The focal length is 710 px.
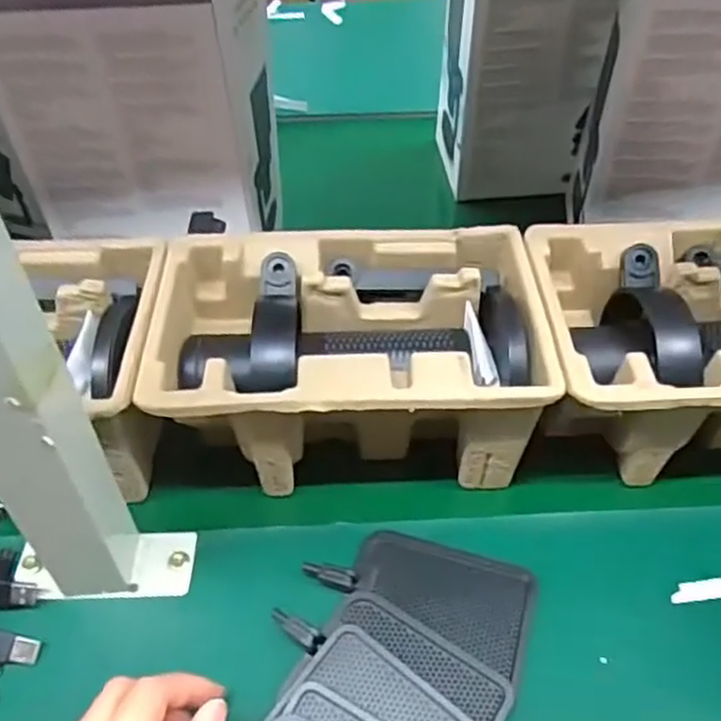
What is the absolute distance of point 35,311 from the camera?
28.9cm

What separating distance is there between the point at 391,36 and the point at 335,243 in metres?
0.637

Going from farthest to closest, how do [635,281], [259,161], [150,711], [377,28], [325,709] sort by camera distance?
[377,28] → [259,161] → [635,281] → [325,709] → [150,711]

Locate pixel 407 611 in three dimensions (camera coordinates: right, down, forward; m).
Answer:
(0.026, 0.136, 0.385)

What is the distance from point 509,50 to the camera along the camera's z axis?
22.69 inches

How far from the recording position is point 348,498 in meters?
0.491

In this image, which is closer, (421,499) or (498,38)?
(421,499)

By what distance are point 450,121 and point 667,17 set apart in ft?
0.843

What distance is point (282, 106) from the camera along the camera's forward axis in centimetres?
78.4

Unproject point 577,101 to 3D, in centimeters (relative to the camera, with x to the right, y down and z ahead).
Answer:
(18.7, -22.2, 61.3)

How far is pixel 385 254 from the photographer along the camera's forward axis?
462mm

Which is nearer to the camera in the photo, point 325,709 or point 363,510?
point 325,709

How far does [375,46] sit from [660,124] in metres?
0.586

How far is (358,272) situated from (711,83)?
269 millimetres

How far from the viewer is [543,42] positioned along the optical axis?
1.893ft

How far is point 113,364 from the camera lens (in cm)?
39.0

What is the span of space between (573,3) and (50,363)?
0.479 metres

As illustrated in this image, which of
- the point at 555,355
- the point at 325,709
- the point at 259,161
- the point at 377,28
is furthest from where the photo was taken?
the point at 377,28

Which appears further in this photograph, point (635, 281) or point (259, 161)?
point (259, 161)

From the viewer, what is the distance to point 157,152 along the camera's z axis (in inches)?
18.83

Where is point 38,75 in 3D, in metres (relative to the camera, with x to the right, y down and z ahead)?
(-0.196, -0.173, 0.434)

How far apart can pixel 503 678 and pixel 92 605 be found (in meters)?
0.223

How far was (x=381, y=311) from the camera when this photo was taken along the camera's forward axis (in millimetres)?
455
